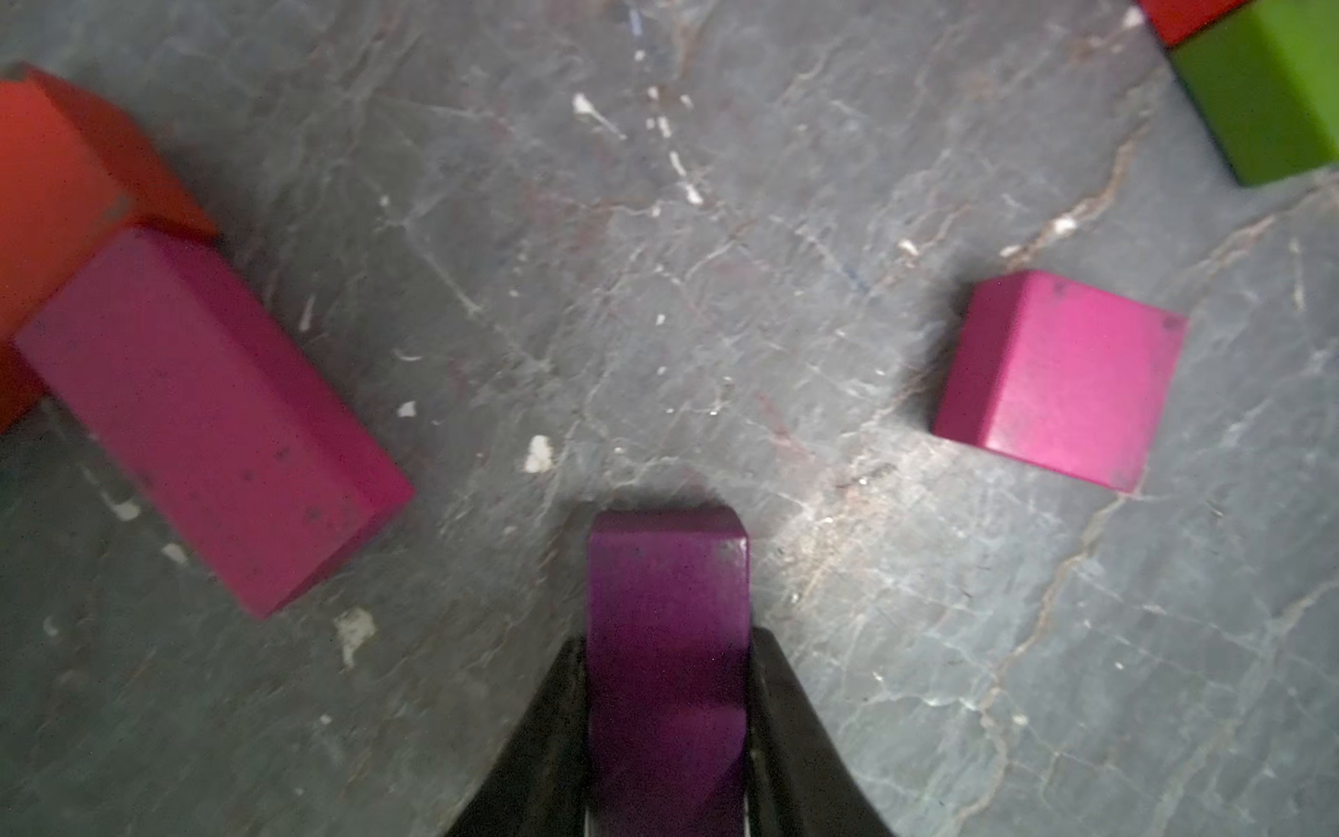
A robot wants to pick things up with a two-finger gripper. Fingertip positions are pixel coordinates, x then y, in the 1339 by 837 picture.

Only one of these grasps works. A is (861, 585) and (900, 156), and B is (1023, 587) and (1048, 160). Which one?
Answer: B

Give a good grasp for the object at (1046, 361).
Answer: [[976, 544], [1086, 211]]

